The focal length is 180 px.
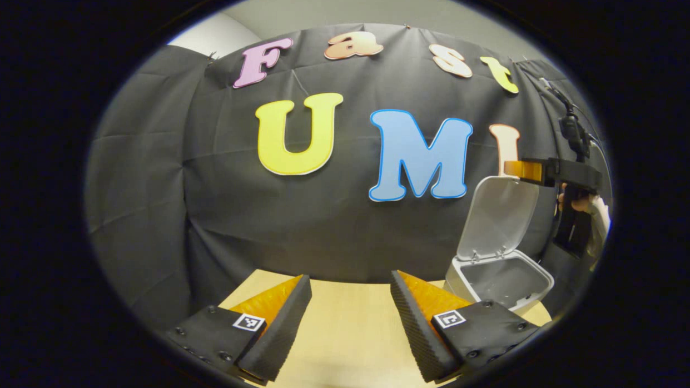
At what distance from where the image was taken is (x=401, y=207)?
0.54 m

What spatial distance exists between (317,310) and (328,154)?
1.896 feet

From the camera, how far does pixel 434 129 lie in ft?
1.64

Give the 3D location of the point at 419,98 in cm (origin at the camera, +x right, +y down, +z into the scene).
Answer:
(25.6, -38.1, 49.4)

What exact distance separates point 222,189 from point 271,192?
24.1 centimetres

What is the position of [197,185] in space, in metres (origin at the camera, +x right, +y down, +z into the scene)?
(-0.686, -0.050, 0.611)

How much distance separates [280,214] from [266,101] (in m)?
0.49

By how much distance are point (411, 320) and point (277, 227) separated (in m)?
0.59

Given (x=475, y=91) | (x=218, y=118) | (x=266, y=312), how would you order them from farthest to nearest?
(x=218, y=118) > (x=475, y=91) > (x=266, y=312)

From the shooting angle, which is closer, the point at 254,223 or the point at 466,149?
the point at 466,149

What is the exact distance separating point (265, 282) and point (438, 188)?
2.512 ft

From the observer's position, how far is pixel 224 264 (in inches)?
26.42

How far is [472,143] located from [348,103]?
0.46 m

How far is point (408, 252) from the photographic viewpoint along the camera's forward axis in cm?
55.9

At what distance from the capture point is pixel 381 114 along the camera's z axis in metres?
0.51

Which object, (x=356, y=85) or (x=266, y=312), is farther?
(x=356, y=85)

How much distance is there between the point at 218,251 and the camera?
662 millimetres

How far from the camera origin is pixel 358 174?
54.3cm

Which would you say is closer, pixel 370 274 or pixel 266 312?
pixel 266 312

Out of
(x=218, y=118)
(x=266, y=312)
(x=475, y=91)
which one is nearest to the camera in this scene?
(x=266, y=312)

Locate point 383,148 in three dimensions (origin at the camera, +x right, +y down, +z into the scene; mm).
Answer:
(117, -159, 522)

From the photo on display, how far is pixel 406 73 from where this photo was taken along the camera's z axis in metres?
0.48

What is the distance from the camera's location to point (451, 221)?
1.755ft
